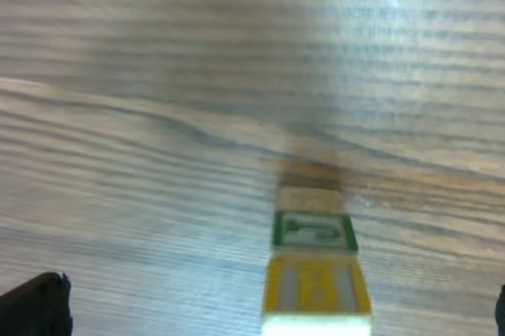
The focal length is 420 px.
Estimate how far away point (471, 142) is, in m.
0.190
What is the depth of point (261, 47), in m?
0.179
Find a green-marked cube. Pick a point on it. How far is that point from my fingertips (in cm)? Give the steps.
Where the fingertips would meet: at (295, 297), depth ≈ 9.5 cm
Green-marked cube: at (309, 231), depth ≈ 15.0 cm
Forward = object depth - fingertip depth = 15.0 - 9.5 = 5.5 cm
Right of the fingertips ≈ 0.5 cm
Down from the fingertips ≈ -0.3 cm
Total distance = √(forward² + right² + down²) = √(5.5² + 0.5² + (-0.3)²) = 5.5 cm
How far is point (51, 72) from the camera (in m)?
0.181
